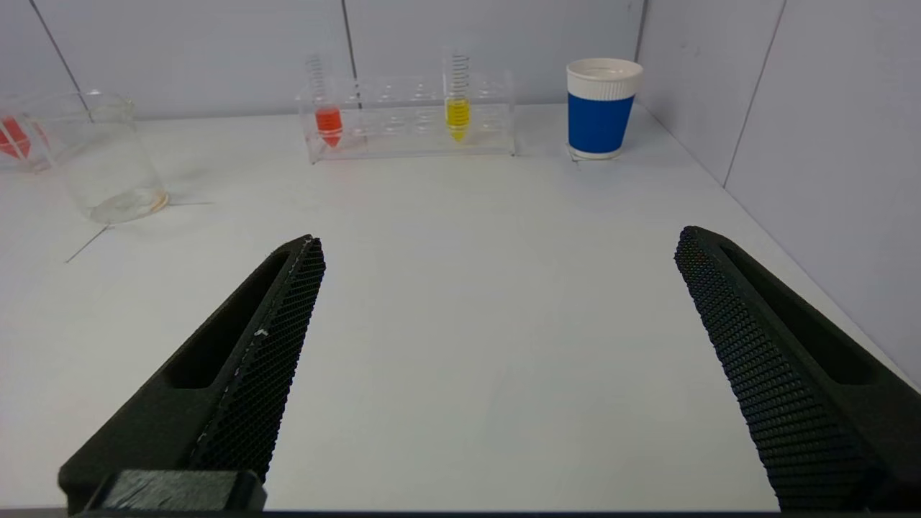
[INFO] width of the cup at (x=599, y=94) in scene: 6.3 centimeters
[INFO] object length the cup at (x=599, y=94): 11.0 centimeters
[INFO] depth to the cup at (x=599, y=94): 46.7 centimeters
